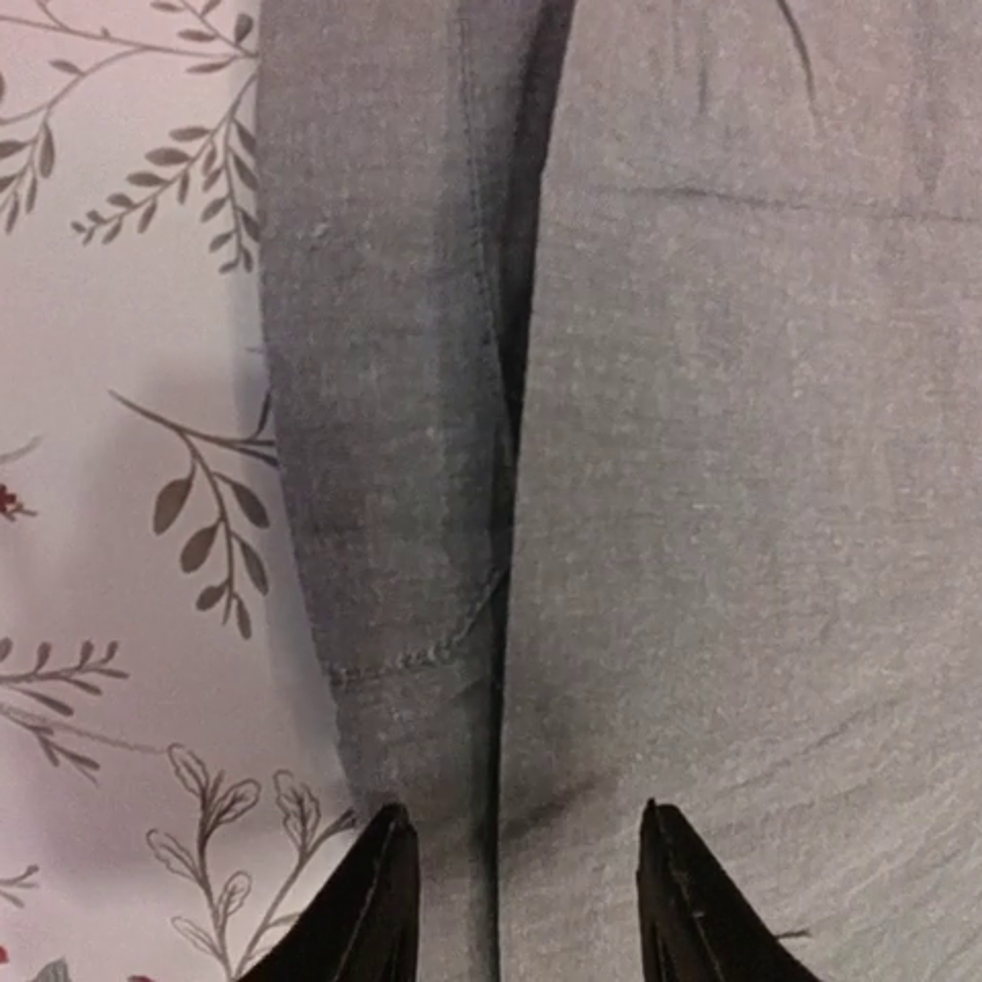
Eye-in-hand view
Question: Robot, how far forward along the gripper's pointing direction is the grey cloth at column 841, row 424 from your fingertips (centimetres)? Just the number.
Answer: 5.4

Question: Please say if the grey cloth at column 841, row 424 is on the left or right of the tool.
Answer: right

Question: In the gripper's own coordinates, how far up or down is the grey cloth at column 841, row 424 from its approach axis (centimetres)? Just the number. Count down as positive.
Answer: -4.4

